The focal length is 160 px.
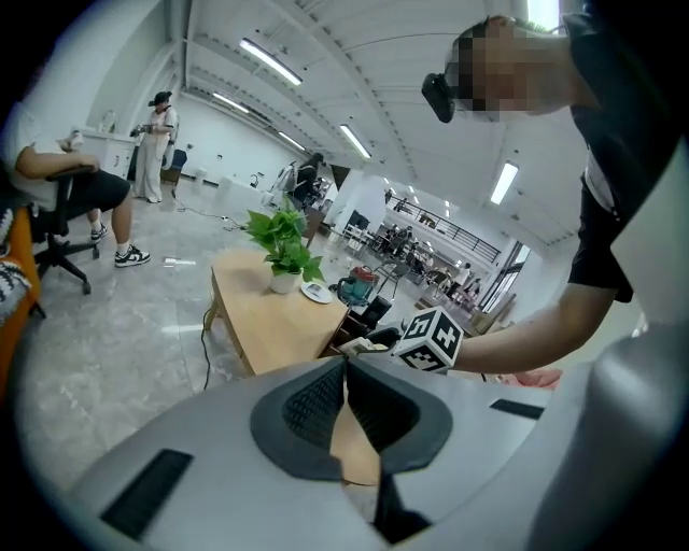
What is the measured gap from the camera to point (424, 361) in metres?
0.208

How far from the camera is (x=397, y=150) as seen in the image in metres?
2.845

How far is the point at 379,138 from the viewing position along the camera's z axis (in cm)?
294.3

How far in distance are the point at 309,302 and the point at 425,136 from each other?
3.408 m

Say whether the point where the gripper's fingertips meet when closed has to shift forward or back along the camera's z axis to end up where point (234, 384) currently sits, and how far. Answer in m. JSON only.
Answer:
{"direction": "back", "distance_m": 0.047}

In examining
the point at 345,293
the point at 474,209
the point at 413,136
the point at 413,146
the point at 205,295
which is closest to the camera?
the point at 205,295

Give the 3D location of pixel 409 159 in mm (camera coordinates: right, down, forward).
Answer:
(1581, -2795, 3184)

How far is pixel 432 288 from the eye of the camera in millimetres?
4262

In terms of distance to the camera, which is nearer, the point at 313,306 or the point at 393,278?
the point at 313,306

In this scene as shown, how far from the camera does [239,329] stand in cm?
35.3

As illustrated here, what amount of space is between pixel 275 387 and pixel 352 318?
0.412 metres

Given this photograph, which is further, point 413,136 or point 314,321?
point 413,136

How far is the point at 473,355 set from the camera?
0.219 meters

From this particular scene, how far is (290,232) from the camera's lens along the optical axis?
43.6cm

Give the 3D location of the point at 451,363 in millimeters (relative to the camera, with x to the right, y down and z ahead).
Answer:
(154, 120, 189)

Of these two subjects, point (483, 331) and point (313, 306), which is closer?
point (313, 306)

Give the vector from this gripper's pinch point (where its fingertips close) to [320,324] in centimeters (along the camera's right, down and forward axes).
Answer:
(-8.4, 10.6, 43.6)

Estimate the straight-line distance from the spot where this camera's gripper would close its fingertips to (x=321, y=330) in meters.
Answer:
0.433

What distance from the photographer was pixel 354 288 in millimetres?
1886

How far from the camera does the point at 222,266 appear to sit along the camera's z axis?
51.8 cm

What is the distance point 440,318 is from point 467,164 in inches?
139.09

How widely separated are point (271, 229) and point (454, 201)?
15.110ft

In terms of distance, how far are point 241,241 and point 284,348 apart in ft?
6.605

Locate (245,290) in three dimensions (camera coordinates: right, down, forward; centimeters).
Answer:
(-31.8, 3.9, 49.2)

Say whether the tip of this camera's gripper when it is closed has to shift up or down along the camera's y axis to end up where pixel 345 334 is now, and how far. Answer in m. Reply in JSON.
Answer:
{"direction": "down", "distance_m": 0.096}

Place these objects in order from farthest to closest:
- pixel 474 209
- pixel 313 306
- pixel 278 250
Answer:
1. pixel 474 209
2. pixel 313 306
3. pixel 278 250

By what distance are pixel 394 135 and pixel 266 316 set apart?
379.4cm
